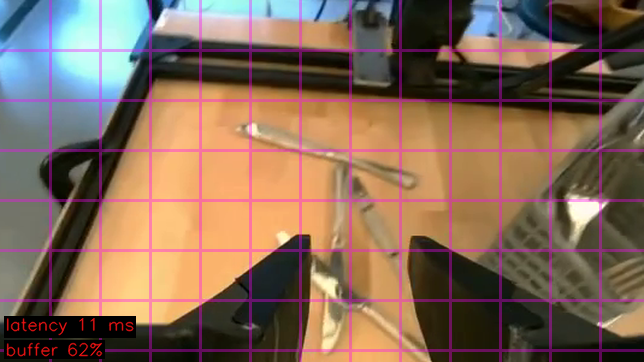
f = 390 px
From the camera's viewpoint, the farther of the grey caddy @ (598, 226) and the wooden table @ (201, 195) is the wooden table.
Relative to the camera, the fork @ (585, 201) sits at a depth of 27.0 centimetres.
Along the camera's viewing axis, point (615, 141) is 26.4 centimetres out.
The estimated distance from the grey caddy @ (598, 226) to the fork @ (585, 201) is 1.9 centimetres.
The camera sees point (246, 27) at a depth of 61.6 centimetres.
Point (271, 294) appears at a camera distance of 7.1 centimetres.
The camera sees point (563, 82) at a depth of 57.8 centimetres.
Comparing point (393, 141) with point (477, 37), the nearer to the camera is point (393, 141).
